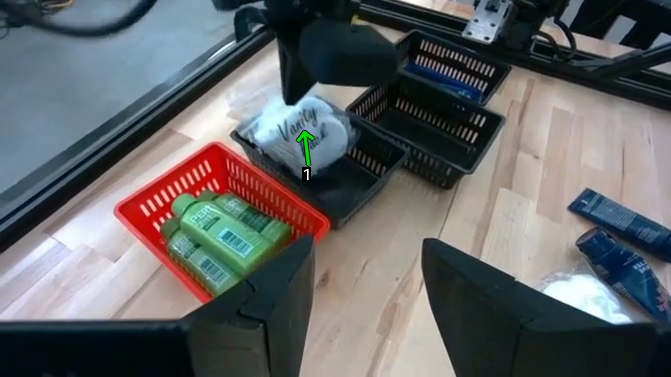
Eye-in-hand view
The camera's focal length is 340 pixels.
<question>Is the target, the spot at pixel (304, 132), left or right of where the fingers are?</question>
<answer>left</answer>
